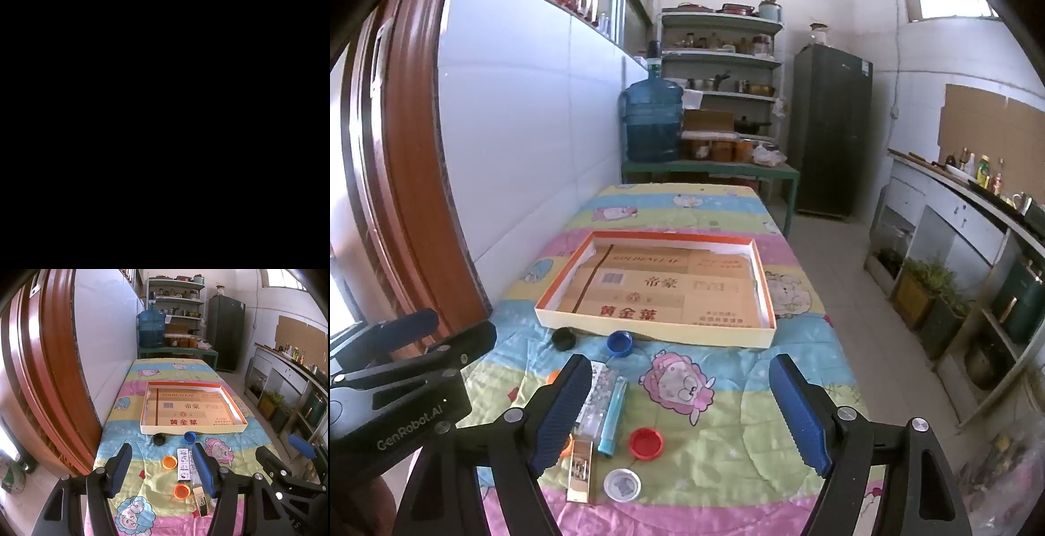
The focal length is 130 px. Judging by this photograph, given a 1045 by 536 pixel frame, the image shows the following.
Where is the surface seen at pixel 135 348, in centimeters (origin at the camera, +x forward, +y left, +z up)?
(92.1, 22.6, 52.3)

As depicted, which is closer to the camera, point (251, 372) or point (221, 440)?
point (221, 440)

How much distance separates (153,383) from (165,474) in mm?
337

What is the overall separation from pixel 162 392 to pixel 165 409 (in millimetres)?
105

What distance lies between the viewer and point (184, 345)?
113.3 centimetres

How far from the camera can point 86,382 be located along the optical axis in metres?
0.253

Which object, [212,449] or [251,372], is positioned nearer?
[212,449]

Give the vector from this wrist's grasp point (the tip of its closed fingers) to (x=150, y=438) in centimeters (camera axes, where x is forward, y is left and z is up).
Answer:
(17.5, 3.0, -3.0)

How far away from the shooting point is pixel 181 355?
179.3cm

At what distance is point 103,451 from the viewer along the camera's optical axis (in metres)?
0.270

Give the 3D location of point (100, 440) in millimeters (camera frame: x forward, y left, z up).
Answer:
(320, 176, -78)

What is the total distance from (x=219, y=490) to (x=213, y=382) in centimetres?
58.7

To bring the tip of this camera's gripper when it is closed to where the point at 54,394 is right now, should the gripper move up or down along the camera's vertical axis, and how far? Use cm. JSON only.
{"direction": "up", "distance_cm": 6.5}

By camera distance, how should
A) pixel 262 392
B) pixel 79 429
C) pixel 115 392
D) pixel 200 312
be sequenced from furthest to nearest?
pixel 200 312 → pixel 262 392 → pixel 115 392 → pixel 79 429

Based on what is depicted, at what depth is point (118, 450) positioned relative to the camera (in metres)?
0.277

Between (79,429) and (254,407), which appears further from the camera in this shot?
(254,407)

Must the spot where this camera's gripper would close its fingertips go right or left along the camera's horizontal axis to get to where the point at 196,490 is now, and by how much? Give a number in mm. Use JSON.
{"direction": "right", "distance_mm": 62}

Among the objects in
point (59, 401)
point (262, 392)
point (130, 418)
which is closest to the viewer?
point (59, 401)

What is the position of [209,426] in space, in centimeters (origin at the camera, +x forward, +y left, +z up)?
(29.9, -11.7, -3.5)

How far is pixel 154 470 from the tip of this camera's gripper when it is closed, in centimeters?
14.2

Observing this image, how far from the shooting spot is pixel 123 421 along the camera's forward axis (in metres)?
0.348

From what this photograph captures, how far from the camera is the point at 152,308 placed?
867mm

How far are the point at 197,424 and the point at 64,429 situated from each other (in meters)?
0.340

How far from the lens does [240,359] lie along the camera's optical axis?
2027 mm

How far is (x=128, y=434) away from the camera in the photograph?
1.026 ft

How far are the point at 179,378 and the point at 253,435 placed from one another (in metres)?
0.400

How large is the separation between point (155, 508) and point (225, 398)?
1.401 ft
